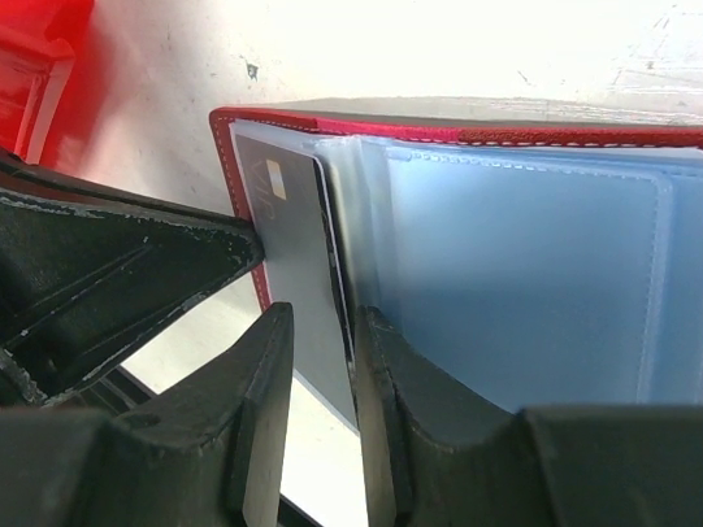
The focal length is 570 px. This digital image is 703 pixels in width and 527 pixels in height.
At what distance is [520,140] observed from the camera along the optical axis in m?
0.111

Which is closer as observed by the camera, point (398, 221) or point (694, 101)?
point (694, 101)

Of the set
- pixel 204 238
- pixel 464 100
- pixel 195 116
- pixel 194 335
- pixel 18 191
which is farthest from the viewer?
pixel 194 335

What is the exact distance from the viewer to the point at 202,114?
0.630 feet

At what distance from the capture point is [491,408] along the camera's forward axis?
0.081 meters

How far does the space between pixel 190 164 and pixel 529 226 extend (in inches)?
5.64

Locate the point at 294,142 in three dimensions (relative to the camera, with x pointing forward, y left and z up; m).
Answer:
(0.145, 0.015, 0.032)

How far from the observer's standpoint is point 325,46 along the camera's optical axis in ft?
0.464

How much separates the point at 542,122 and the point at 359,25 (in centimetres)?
5.0

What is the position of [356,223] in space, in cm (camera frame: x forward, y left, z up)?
(14.2, -0.1, 1.0)

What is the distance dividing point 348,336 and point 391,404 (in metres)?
0.078

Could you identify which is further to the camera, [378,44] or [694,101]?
[378,44]

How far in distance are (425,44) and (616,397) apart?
0.083 meters

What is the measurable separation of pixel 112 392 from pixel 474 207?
1.274ft

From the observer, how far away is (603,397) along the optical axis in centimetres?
11.5

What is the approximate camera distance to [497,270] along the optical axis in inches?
4.74

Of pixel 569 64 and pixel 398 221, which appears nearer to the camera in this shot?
pixel 569 64

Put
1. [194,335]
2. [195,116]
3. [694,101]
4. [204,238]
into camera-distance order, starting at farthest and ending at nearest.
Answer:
[194,335], [195,116], [204,238], [694,101]

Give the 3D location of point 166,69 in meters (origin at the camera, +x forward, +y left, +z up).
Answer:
(0.194, 0.065, 0.068)

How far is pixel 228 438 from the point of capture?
65 mm

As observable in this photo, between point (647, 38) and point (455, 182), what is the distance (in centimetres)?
4.3

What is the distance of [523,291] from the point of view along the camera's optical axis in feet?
0.387

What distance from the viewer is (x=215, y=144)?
19.6 centimetres
